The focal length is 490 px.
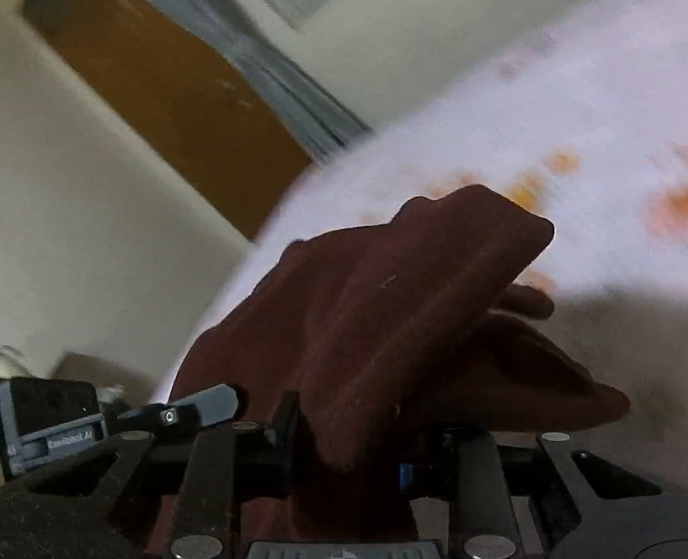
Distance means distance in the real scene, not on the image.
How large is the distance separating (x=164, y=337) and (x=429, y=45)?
6.122ft

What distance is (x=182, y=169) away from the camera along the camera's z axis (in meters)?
2.527

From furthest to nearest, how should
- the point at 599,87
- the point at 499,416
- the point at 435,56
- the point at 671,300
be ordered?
the point at 435,56 > the point at 599,87 > the point at 671,300 > the point at 499,416

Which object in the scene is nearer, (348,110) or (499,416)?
(499,416)

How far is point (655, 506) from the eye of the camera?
58mm

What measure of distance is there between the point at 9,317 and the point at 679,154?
247.6 centimetres

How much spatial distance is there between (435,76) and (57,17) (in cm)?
204.0

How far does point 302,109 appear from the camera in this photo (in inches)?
74.73

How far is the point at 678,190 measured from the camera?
0.297 m

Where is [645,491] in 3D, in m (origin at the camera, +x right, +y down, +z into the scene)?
(0.050, 0.035, 0.066)

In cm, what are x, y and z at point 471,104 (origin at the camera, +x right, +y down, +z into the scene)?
(21.8, -29.8, 79.3)

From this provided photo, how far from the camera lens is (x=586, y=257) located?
34.0cm

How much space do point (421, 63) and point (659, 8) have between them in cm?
128.7

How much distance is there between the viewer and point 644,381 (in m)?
0.233

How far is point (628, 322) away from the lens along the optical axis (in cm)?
26.7

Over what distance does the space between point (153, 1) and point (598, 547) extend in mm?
2186

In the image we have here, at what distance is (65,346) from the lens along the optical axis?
2.103 m

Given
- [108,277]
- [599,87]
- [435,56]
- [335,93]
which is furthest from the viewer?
[108,277]

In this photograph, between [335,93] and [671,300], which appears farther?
[335,93]

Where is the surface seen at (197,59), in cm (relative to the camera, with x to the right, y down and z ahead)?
(-65.5, -99.1, 201.5)

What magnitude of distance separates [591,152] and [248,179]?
211.5cm

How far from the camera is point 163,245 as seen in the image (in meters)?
2.596
